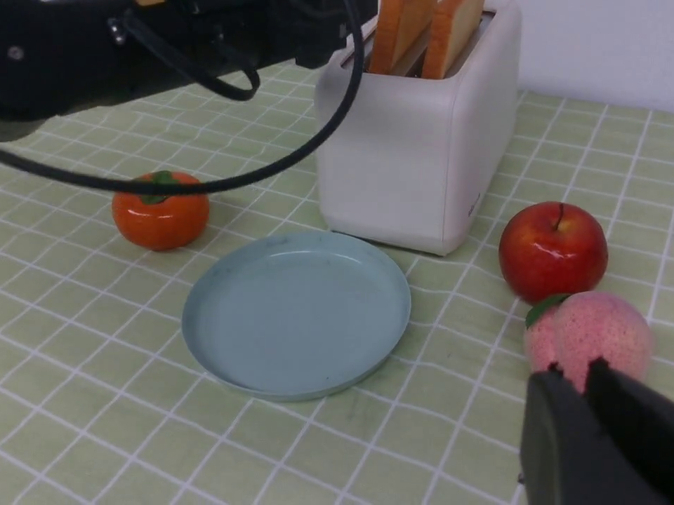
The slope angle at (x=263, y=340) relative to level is 1°.
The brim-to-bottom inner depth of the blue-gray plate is 1.3 centimetres.
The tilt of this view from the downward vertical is 51°.
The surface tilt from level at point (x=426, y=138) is 86°.
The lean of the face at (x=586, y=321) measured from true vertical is 65°.
